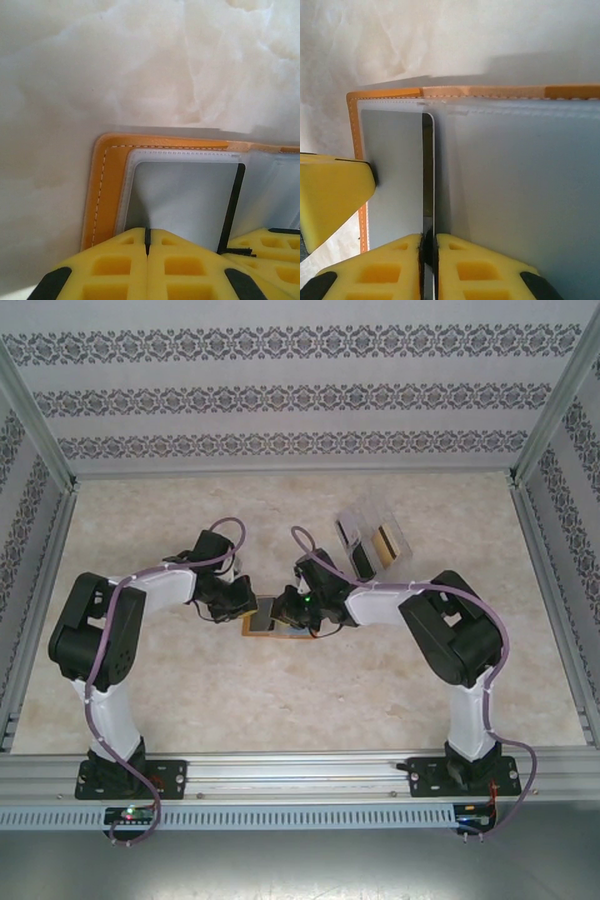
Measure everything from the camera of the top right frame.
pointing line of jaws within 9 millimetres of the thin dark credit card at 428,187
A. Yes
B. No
B
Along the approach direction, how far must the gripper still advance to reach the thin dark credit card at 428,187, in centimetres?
0.8 centimetres.
